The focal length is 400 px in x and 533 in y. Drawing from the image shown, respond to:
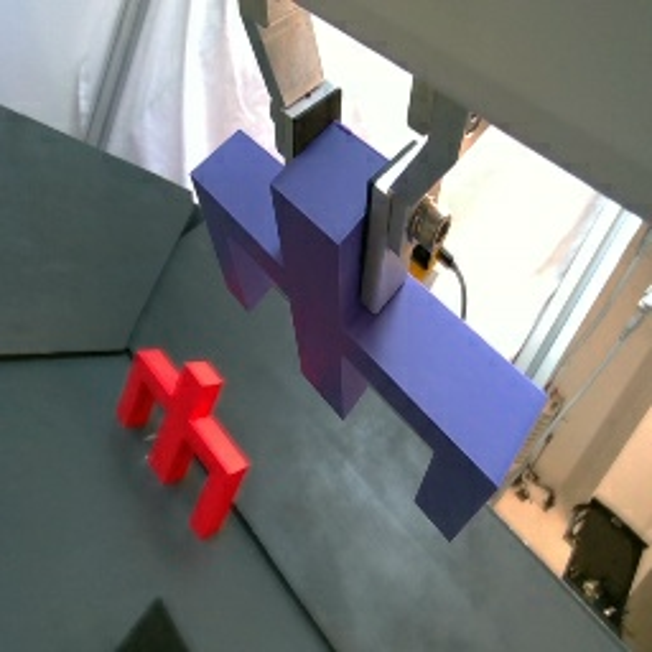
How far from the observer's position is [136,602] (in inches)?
12.55

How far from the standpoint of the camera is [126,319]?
0.540m

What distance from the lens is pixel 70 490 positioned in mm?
354

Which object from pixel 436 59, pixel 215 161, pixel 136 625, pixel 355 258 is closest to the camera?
pixel 436 59

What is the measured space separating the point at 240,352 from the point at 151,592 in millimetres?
253

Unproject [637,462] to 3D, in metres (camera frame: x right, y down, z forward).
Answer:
(0.773, 0.242, 0.955)

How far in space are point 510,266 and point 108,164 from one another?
2.126 ft

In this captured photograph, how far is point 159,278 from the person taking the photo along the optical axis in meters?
0.598

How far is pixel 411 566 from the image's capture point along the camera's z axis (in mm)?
417

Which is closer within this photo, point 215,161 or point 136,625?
point 215,161

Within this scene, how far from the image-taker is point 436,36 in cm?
6.5

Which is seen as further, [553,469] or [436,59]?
[553,469]

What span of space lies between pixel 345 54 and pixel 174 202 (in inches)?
18.17

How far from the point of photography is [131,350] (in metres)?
0.546

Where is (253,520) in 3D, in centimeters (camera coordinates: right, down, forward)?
(-7.2, 16.1, 44.4)

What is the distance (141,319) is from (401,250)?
20.88 inches

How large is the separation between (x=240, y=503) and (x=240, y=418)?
3.11 inches

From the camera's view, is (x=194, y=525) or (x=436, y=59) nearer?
(x=436, y=59)

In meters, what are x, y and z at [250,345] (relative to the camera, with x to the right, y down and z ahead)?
(-0.091, 0.017, 0.541)

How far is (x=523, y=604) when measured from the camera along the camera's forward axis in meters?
0.398

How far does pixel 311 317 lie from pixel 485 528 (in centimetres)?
36.9

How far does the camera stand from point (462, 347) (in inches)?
5.29

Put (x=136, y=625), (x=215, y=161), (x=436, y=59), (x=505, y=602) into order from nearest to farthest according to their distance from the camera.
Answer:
(x=436, y=59), (x=215, y=161), (x=136, y=625), (x=505, y=602)
